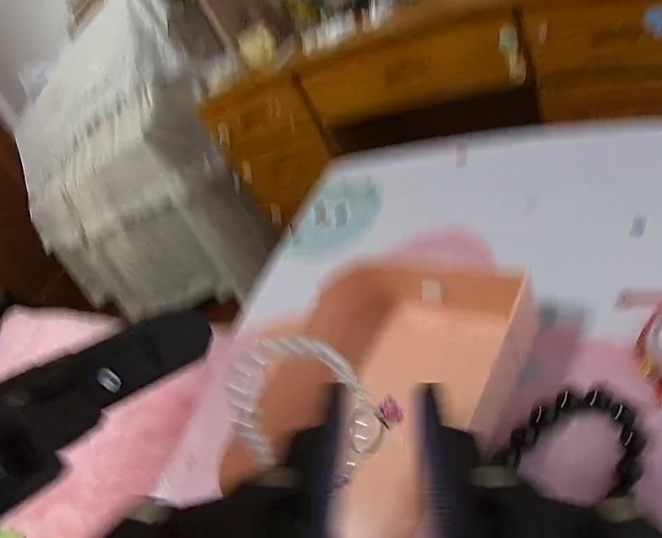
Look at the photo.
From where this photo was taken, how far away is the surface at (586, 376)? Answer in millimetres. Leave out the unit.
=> 194
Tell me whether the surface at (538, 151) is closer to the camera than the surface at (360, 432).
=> no
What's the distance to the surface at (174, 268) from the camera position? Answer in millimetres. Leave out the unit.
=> 1540
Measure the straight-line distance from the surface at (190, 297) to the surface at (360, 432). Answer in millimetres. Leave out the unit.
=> 1542
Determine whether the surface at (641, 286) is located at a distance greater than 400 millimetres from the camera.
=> no
